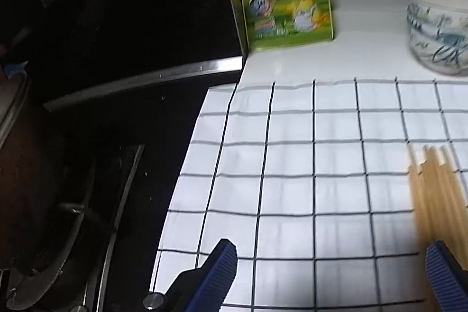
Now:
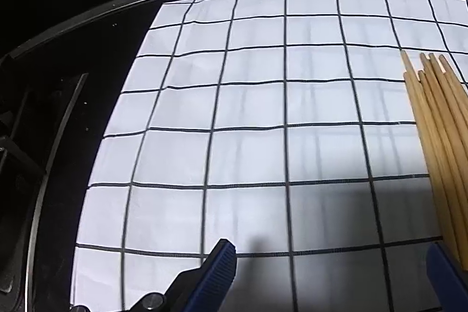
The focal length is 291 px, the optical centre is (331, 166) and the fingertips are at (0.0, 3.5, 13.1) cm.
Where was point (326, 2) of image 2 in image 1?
[348, 98]
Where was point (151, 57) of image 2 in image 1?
[203, 143]
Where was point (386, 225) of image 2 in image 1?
[383, 289]
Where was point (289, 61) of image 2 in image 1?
[316, 157]
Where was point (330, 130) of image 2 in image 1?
[347, 219]
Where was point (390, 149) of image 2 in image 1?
[391, 233]
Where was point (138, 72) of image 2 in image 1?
[193, 157]
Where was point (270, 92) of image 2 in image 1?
[302, 185]
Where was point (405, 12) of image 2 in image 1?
[414, 103]
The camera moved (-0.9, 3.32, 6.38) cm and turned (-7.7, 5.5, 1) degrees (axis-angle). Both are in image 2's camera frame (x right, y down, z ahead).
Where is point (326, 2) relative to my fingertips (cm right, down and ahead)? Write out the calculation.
In image 1: (348, 98)
Lens distortion: too large to triangulate
Depth by eye ≈ 23.3 cm
Right of the camera ≈ -0.4 cm
Down from the camera ≈ -14.8 cm
Offset = (right, down, depth) - fingertips = (-0.4, -14.8, 23.3) - (0.0, 3.5, 13.1) = (-0.4, -18.3, 10.2) cm
Between the fingers? no
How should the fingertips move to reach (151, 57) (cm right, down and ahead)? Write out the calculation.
In image 1: (203, 143)
Lens distortion: too large to triangulate
Depth by eye ≈ 19.3 cm
Right of the camera ≈ -14.9 cm
Down from the camera ≈ -9.0 cm
Offset = (right, down, depth) - fingertips = (-14.9, -9.0, 19.3) - (0.0, 3.5, 13.1) = (-14.9, -12.5, 6.2) cm
Between the fingers? no
